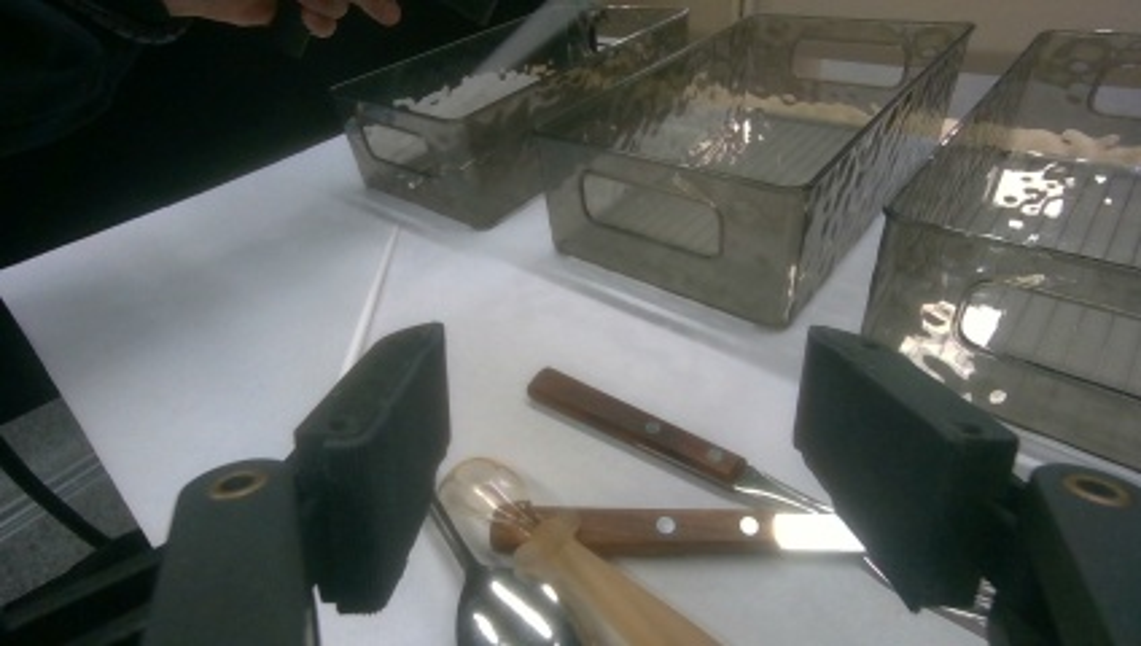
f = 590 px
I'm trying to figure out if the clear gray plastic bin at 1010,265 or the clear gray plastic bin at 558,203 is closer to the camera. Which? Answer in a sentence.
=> Pretty sure it's the clear gray plastic bin at 1010,265.
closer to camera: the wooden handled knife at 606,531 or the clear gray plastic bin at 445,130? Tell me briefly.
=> Should be the wooden handled knife.
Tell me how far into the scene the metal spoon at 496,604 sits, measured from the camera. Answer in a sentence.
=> It's roughly 180 millimeters from the lens.
